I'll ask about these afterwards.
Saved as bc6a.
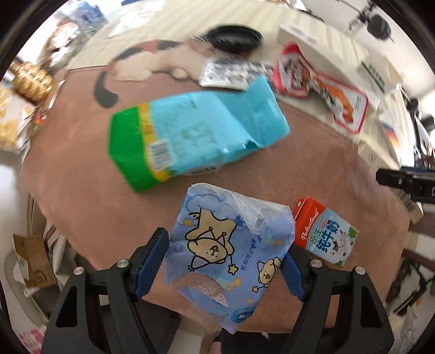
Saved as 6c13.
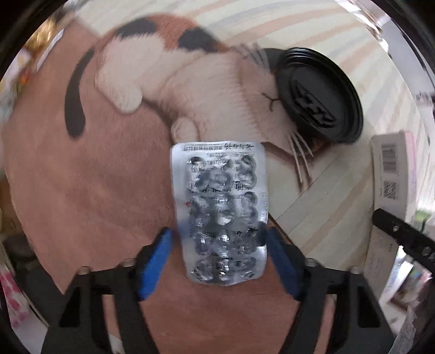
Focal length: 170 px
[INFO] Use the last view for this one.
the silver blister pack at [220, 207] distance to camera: 10.6 centimetres
